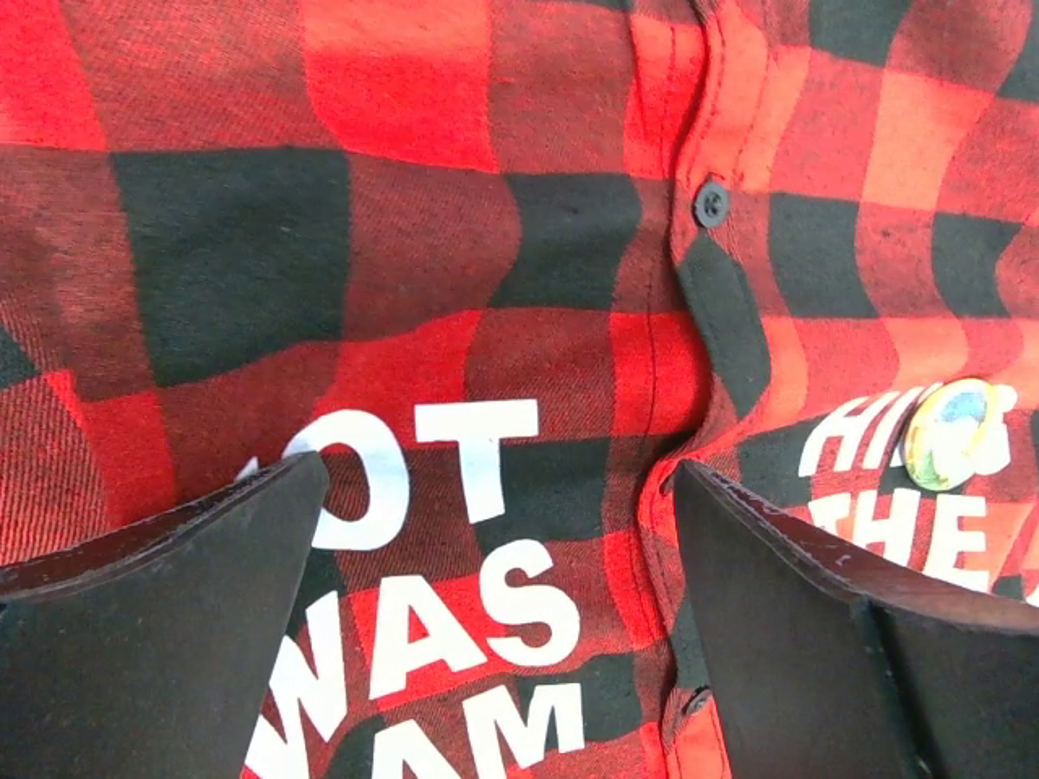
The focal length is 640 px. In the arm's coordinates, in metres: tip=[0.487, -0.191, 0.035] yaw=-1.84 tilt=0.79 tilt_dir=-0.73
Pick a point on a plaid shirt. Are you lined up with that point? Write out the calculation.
Plaid shirt: pixel (387, 236)
Where the gripper would land if it went straight down: (475, 455)
Offset right in the image ≈ -0.021 m
Offset up in the image ≈ 0.052 m
Image right, in the arm's axes = (cos(yaw), sin(yaw)) = (cos(-1.84), sin(-1.84)) = (-0.266, -0.964)
Image up, in the arm's axes = (-sin(yaw), cos(yaw)) = (0.964, -0.266)
Move = offset right · image right + offset up · image up = -0.021 · (-0.266, -0.964) + 0.052 · (0.964, -0.266) = (0.056, 0.006) m
Goal = tip + move = (0.487, -0.191) + (0.056, 0.006) = (0.543, -0.185) m
Distance to move = √(0.056² + 0.006²) = 0.056 m
Lined up (within 0.02 m)? 0.056 ≥ 0.02, so no
